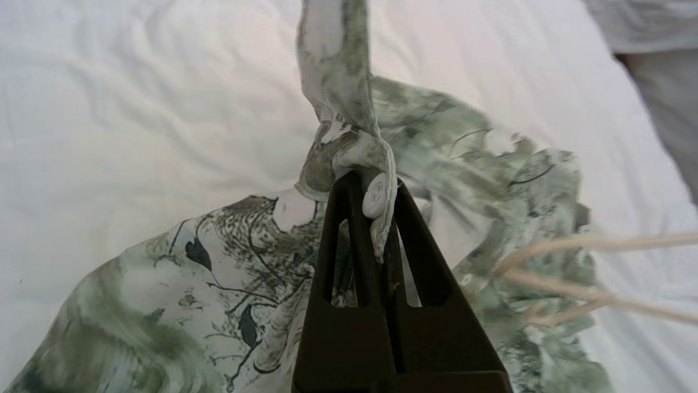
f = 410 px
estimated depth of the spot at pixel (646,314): 43 cm.
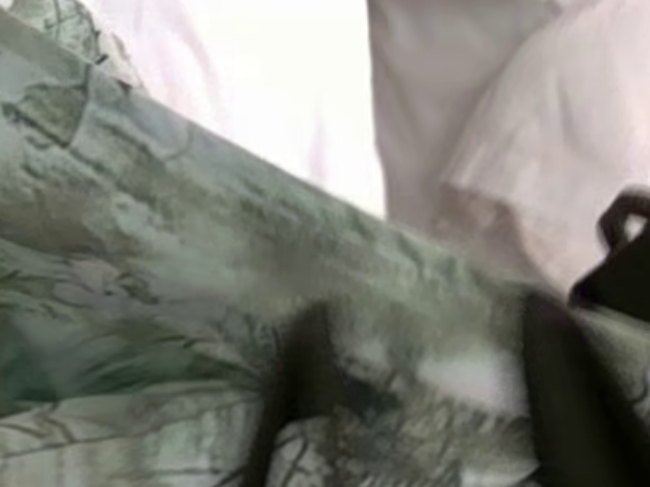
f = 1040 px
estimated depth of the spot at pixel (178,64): 53 cm.
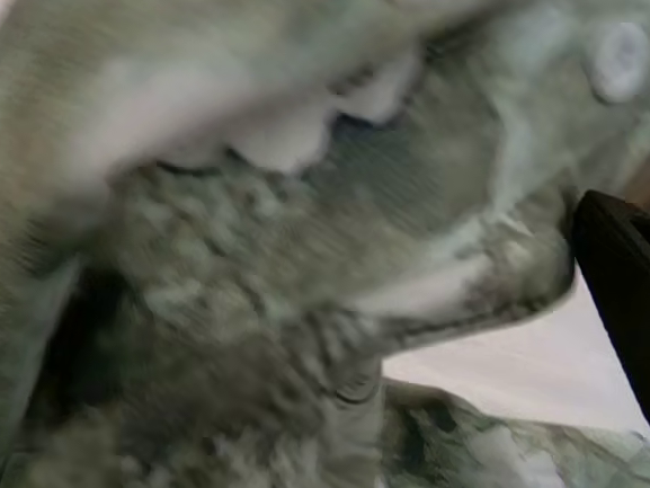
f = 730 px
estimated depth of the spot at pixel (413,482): 30 cm.
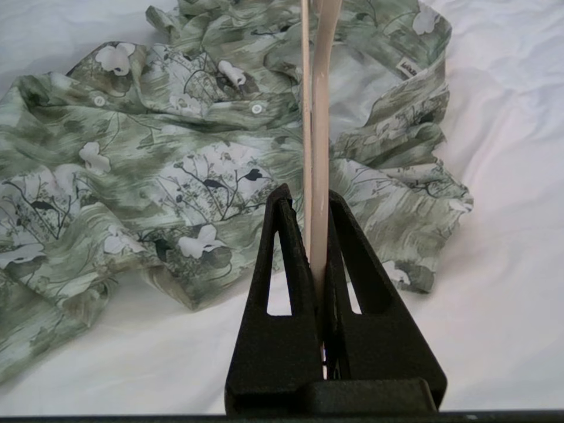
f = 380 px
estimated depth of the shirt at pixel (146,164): 41 cm.
